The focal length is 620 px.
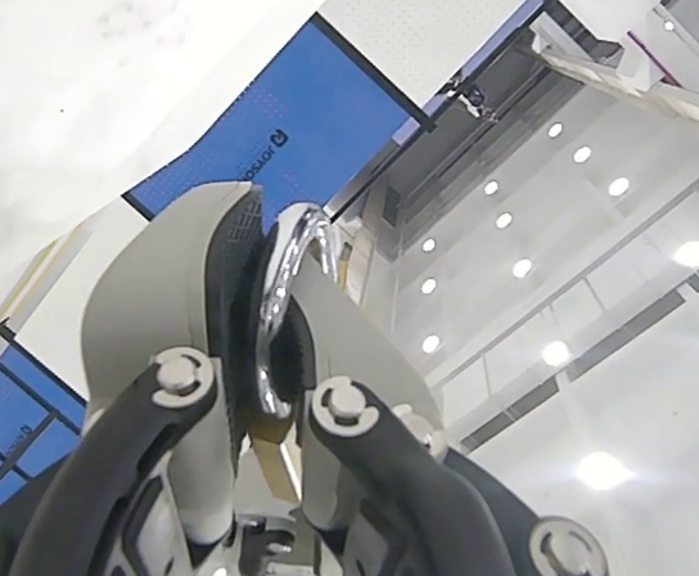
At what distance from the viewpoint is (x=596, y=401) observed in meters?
10.05

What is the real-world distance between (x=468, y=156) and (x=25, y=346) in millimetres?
10895

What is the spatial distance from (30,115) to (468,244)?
41.980 feet

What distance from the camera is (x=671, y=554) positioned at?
8.17 metres

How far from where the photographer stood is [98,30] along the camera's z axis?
0.19m

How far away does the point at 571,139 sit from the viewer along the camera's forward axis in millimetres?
12564

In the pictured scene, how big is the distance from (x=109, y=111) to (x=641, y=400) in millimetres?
10428

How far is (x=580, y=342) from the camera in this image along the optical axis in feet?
34.84

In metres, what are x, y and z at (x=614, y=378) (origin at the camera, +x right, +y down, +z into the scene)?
(4.073, 1.387, 10.037)

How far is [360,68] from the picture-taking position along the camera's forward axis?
3111 mm

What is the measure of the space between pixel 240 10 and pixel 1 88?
0.637ft

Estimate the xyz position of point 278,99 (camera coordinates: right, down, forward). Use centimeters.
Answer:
(-37.9, -101.3, 324.9)

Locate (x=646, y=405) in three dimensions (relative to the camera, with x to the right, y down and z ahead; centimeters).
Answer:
(430.2, 169.9, 949.0)

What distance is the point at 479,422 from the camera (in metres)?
10.93

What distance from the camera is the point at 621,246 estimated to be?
10948mm

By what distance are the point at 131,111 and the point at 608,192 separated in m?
12.30

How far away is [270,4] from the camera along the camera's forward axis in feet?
1.27
